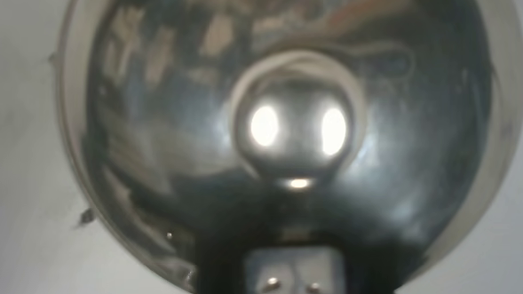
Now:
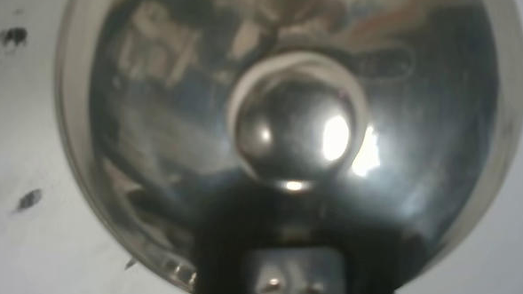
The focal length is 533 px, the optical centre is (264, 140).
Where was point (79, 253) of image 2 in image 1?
[141, 268]
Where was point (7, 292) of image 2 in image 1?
out of view
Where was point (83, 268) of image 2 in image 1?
[147, 284]
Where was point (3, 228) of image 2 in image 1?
[67, 243]
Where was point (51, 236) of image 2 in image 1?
[113, 251]
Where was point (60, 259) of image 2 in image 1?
[123, 274]
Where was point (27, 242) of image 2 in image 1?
[90, 256]
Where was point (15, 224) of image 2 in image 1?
[77, 239]
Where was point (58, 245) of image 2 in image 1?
[120, 260]
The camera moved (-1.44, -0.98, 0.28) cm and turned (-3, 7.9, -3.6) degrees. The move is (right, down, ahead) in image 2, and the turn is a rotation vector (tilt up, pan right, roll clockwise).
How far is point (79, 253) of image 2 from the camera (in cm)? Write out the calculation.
Same point in image 1: (141, 268)
Lens distortion: small
With the camera's turn undone = (141, 268) rotated by (3, -7.9, 3.6) degrees = (55, 233)
Shift in x = 55 - 79 = -24 px
Pixels from centre = 55 - 264 = -209 px
Depth = (focal length × move right - pixels from centre × move ahead) / shift = (533 × (-1.44) - (-209) × 0.28) / (-24) = (-767.52 - (-58.52)) / (-24) = -709 / (-24) = 29.5 cm
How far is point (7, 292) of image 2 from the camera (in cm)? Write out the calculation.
Same point in image 1: out of view, so can't triangulate
Depth by eye ≈ 26.0 cm
